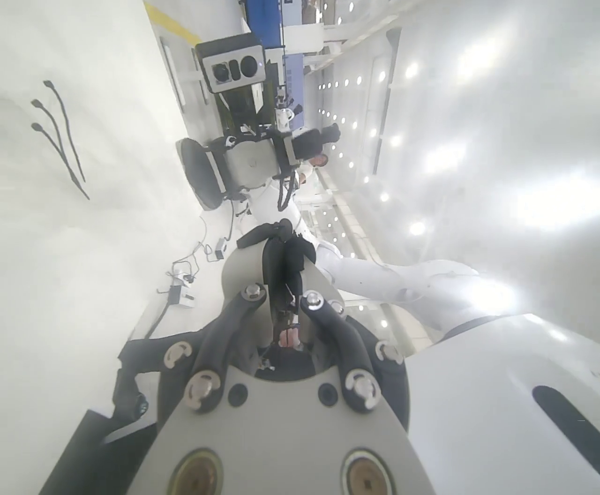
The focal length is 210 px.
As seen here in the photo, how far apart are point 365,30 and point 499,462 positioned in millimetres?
7138

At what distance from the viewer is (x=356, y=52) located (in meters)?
5.426

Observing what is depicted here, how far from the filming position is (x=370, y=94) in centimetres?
526.9

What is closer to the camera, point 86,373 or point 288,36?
point 86,373

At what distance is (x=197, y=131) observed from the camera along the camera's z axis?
2.055 m

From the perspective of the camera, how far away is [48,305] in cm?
19.2

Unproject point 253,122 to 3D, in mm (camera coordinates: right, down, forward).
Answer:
(-45, -162, 274)

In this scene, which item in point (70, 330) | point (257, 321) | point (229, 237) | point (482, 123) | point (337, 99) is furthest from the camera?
point (337, 99)

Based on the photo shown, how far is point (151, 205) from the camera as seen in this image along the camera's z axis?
350 mm

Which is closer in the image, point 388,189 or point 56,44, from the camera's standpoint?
point 56,44

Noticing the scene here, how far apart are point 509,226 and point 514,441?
445.8cm

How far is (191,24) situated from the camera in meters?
2.120

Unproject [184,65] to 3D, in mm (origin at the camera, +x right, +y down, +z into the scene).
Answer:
(-936, -1626, 1888)

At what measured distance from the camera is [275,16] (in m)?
4.080

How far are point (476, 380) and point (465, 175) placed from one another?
469.5 cm

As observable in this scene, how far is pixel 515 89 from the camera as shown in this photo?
3.014 m

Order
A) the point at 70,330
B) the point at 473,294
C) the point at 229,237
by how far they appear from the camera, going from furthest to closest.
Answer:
the point at 229,237
the point at 473,294
the point at 70,330

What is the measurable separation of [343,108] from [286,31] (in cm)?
232.2

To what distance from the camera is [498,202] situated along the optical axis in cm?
333.5

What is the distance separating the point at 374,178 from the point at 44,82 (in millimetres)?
6073

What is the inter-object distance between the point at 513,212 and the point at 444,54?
3.039m

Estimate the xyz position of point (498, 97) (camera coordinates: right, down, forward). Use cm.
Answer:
(320.6, -225.5, 318.1)

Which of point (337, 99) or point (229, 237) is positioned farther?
point (337, 99)
